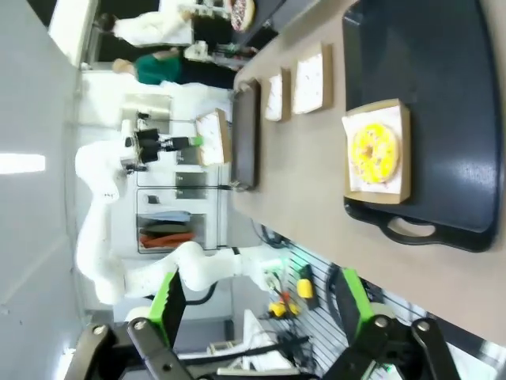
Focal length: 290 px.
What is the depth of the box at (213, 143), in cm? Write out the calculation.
True span ≈ 13.8 cm
Edge pixels: (211, 112), (215, 164)
Span in pixels = sqrt((215 - 211)^2 + (164 - 112)^2) = 52 px
Depth = focal length * true span / span in pixels = 290 * 13.8 / 52 = 77.0 cm
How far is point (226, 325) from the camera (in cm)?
463.0
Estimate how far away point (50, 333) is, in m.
2.305
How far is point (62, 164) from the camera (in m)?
3.221
